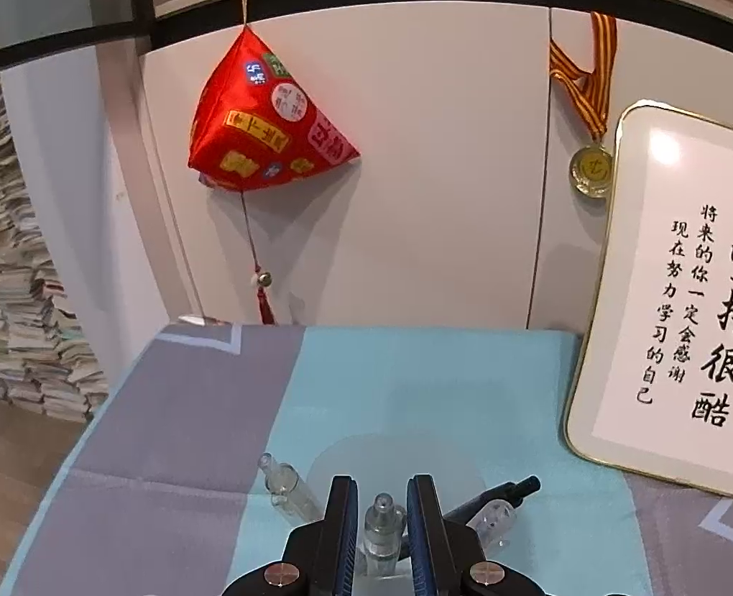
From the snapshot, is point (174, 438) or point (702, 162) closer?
point (702, 162)

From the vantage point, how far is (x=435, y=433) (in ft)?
0.966

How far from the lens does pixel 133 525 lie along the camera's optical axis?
0.786 ft

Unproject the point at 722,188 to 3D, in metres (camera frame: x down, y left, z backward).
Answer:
(-0.081, -0.218, -0.205)

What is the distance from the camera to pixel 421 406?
31.9 centimetres

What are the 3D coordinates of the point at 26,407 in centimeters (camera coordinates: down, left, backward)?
(29.9, 112.2, -111.0)

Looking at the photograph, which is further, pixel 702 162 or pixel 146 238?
pixel 146 238

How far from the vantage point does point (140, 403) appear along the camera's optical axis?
0.343 m

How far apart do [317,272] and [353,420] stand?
0.350 m

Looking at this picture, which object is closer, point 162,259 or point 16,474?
point 162,259

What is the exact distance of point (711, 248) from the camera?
21.2 centimetres

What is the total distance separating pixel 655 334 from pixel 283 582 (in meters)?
0.259

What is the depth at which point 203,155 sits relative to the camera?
38.4cm

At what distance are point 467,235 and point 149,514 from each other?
47.7 cm

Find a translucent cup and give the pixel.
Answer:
[333,458]

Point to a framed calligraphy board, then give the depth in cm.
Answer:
[714, 328], 21.4 cm

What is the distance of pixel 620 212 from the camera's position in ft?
0.783

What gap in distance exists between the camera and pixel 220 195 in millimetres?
591

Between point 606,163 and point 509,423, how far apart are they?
1.147ft

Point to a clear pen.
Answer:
[381,526]
